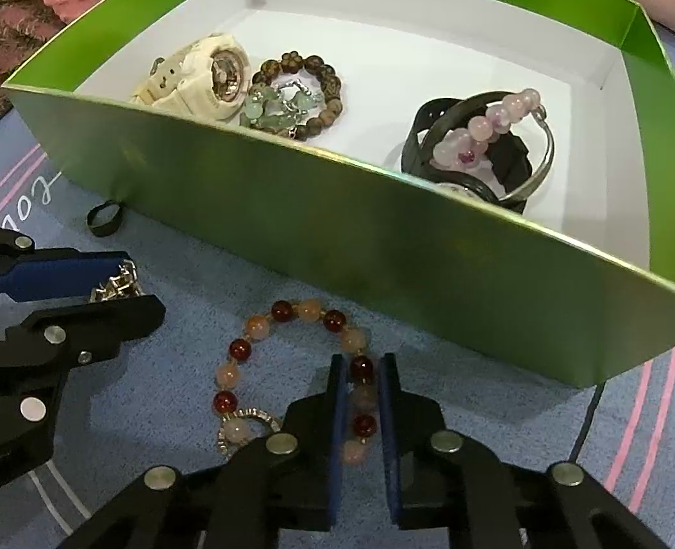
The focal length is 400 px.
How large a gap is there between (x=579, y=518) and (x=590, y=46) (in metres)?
0.25

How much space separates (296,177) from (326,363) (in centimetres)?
6.9

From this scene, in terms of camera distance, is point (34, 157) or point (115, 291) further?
point (34, 157)

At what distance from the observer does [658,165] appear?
107 millimetres

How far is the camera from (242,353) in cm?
13.2

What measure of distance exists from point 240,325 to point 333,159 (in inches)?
3.25

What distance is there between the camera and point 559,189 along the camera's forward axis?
16.1 centimetres

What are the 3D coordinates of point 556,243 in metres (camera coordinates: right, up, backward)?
(0.043, 0.006, -0.068)

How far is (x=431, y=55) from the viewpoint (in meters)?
0.21

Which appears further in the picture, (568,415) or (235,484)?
(568,415)

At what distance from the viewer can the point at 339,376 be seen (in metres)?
0.11

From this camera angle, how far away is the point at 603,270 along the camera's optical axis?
2.66 inches

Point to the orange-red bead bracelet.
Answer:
(241,356)

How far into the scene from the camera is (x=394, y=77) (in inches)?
7.93

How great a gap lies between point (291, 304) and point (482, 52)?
0.661 ft

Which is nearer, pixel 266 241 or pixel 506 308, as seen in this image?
pixel 506 308

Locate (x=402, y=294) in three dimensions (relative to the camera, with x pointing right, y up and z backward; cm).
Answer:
(2.0, -0.6, -11.8)

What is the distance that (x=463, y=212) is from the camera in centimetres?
7.4
